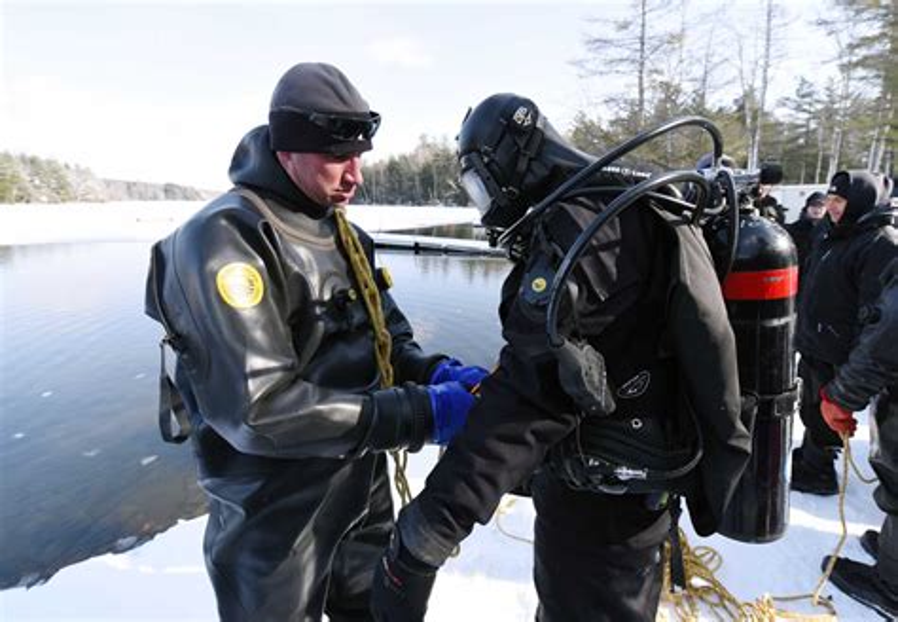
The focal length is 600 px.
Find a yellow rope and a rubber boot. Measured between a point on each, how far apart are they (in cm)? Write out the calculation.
Yellow rope: at (376, 325), depth ≈ 116.4 cm
Rubber boot: at (813, 469), depth ≈ 231.2 cm
Offset across the image ≈ 164.7 cm
Depth offset = 231.2 - 116.4 = 114.8 cm
Straight-line distance = sqrt(offset across the image^2 + depth offset^2) = sqrt(164.7^2 + 114.8^2) = 200.8 cm
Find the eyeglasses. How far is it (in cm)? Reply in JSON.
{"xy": [345, 124], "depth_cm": 107.5}
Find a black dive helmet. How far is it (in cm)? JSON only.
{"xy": [512, 158], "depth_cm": 95.1}
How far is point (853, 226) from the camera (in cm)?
216.8
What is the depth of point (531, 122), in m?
0.942
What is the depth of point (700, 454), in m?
0.946
